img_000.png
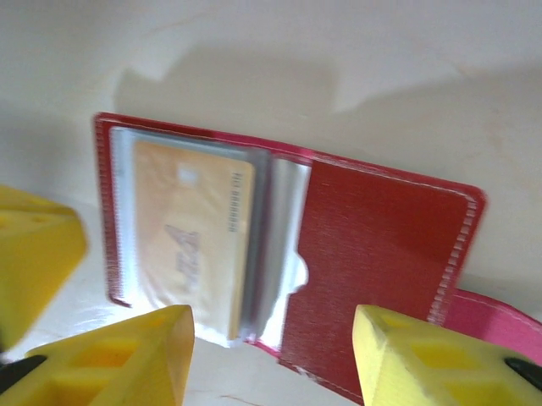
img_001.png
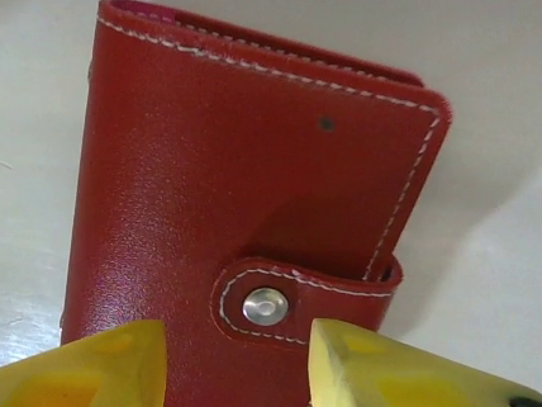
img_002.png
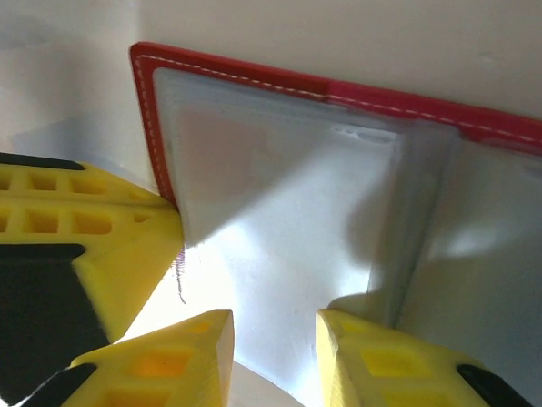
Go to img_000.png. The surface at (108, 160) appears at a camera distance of 15.2 cm.
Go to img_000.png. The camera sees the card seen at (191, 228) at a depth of 14.2 cm.
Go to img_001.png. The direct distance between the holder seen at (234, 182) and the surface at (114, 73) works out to 3.2 cm.
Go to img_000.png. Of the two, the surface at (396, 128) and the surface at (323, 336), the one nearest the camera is the surface at (396, 128).
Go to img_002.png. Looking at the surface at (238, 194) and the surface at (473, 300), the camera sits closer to the surface at (473, 300).
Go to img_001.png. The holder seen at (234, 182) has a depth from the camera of 10.0 cm.
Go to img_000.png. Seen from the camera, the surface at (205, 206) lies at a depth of 13.6 cm.
